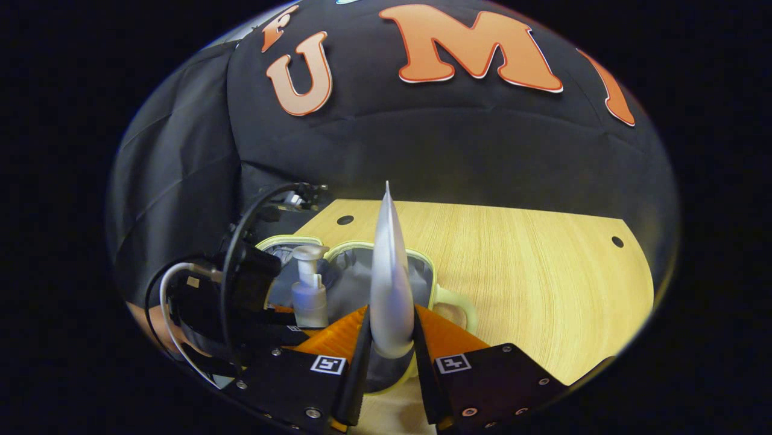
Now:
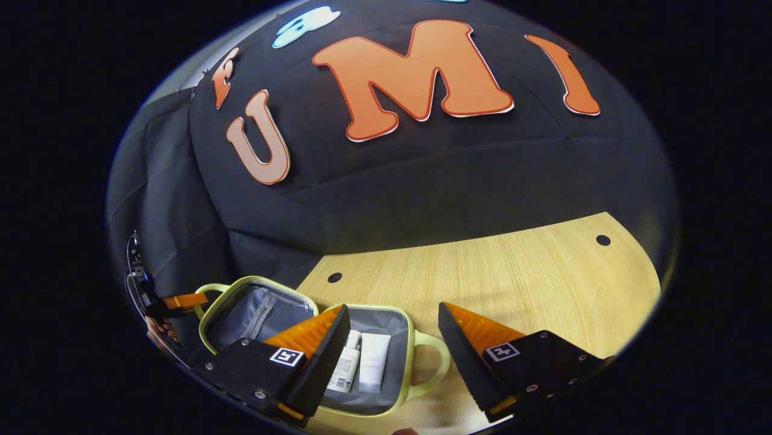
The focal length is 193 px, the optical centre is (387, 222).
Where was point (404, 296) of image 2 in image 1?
[420, 247]
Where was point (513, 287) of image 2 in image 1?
[533, 258]
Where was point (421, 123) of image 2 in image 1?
[476, 80]
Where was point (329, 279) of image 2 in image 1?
[339, 221]
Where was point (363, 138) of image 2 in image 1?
[415, 80]
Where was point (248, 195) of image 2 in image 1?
[272, 128]
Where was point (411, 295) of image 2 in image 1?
[429, 247]
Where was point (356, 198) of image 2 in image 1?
[391, 138]
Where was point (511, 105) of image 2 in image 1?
[561, 88]
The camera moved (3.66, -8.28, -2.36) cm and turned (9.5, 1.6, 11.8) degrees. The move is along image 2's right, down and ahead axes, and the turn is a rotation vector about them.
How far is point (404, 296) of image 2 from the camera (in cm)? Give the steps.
In image 1: (420, 247)
Lens distortion: too large to triangulate
Depth by eye ≈ 42.4 cm
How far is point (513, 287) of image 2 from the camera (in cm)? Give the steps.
In image 1: (533, 258)
Lens distortion: too large to triangulate
Depth by eye ≈ 32.7 cm
